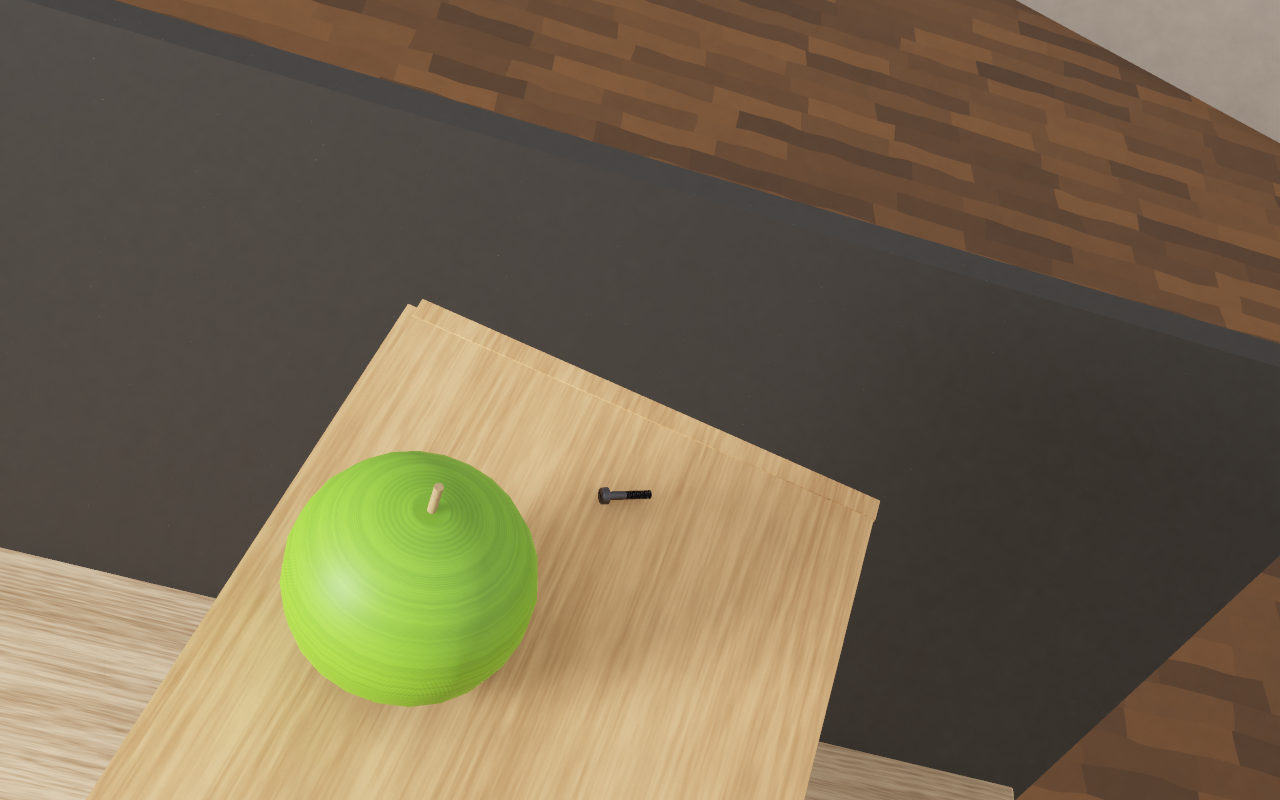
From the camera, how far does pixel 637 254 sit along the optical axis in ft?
2.582

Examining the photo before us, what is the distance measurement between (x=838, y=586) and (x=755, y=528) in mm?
33

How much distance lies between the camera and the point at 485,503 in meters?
0.385

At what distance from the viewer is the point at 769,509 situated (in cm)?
49.5

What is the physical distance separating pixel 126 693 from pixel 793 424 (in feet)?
1.659

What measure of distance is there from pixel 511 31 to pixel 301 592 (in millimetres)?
2618

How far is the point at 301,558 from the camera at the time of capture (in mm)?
376

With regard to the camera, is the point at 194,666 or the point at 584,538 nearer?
the point at 194,666

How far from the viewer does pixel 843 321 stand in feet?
2.656

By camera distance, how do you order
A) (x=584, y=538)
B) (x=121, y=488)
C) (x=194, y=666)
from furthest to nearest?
(x=121, y=488) → (x=584, y=538) → (x=194, y=666)

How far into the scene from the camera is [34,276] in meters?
0.843

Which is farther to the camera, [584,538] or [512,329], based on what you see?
[512,329]

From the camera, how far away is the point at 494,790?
1.313 feet

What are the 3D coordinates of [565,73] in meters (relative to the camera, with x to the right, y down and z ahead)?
(-0.145, -0.637, 2.830)

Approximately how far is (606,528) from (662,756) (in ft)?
0.263

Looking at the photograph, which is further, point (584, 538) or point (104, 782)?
point (584, 538)

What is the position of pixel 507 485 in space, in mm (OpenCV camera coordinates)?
(-43, 28, 469)

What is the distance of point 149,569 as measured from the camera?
3.460 ft

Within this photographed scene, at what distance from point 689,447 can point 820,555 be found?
0.191 ft

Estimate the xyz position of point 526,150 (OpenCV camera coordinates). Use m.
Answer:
(-0.058, -0.128, 0.742)

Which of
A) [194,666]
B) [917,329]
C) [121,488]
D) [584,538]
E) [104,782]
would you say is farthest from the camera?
[121,488]

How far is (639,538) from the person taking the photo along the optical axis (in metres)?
0.471

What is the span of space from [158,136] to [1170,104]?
311.7 cm
